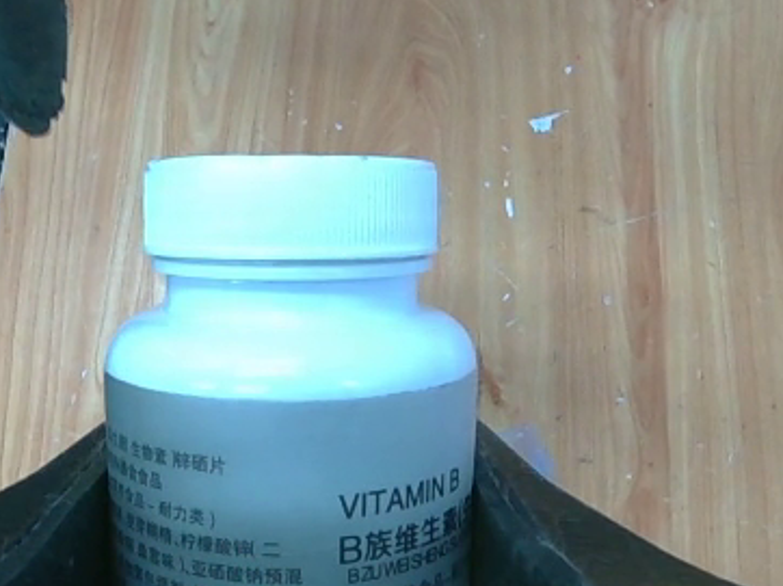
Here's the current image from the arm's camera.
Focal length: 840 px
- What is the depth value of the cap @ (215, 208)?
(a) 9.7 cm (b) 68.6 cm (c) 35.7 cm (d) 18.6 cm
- (a)
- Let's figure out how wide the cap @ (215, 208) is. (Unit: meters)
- 0.012 m
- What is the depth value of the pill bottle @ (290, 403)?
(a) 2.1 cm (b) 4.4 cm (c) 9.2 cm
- (c)
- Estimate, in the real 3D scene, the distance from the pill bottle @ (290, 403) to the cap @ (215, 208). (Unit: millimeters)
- 24 mm
